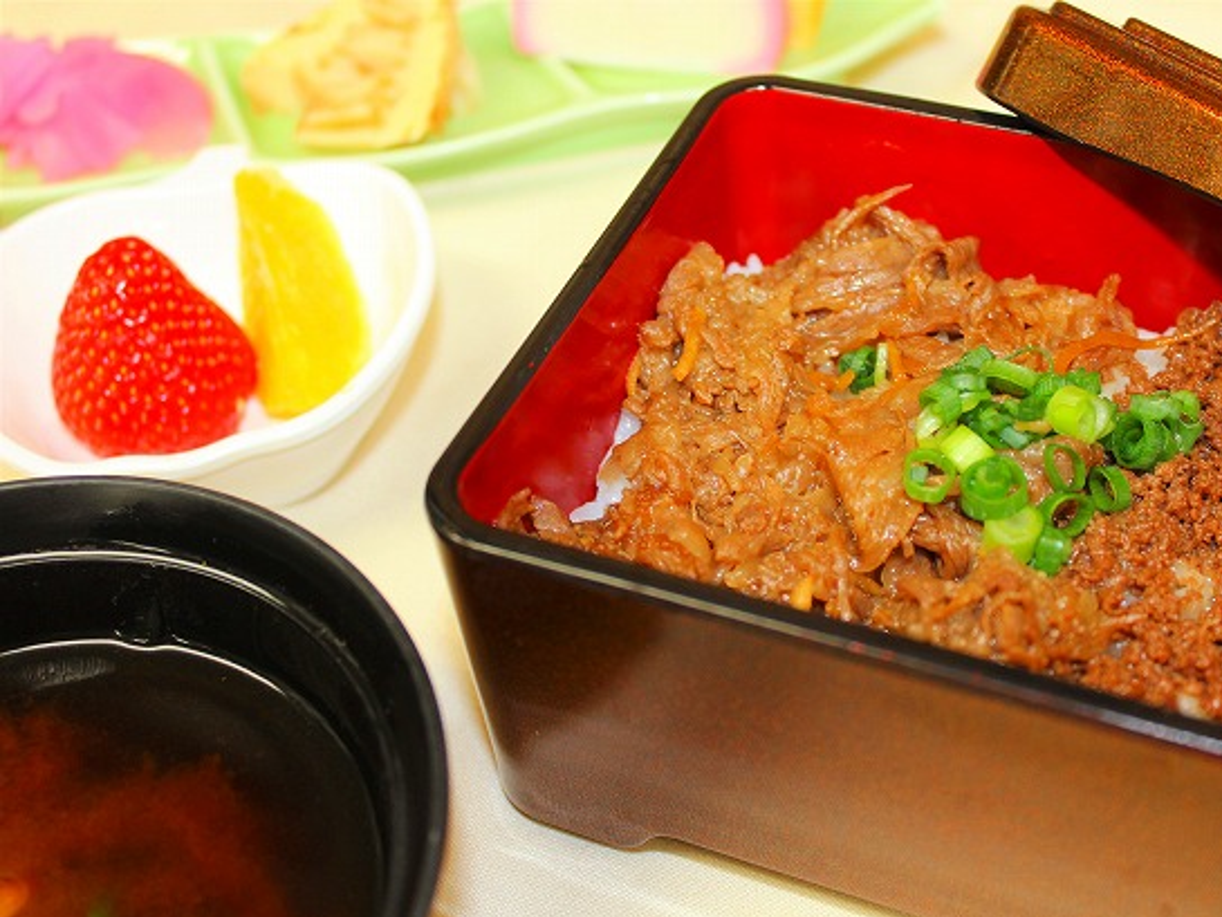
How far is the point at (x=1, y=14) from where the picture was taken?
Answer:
55.7 centimetres
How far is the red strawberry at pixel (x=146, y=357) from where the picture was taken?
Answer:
41.1 centimetres
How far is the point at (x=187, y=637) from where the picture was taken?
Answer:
35.0 centimetres
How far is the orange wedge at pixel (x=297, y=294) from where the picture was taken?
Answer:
42.7 centimetres
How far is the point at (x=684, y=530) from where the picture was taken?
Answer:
35.8 centimetres
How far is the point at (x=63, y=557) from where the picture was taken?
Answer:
34.2 centimetres
